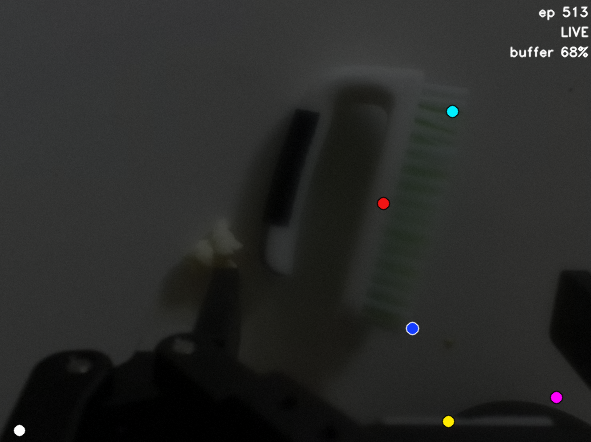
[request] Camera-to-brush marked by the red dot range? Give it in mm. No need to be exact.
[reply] 222 millimetres
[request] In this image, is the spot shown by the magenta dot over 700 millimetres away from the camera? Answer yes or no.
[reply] No
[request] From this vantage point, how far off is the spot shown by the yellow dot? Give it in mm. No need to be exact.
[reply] 97 millimetres
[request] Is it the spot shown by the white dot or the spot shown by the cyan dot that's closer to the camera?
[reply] The spot shown by the white dot
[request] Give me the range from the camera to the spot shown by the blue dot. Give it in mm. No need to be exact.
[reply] 271 millimetres
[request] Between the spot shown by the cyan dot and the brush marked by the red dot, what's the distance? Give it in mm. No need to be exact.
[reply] 46 millimetres
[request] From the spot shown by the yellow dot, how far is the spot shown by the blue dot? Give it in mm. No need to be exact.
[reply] 177 millimetres
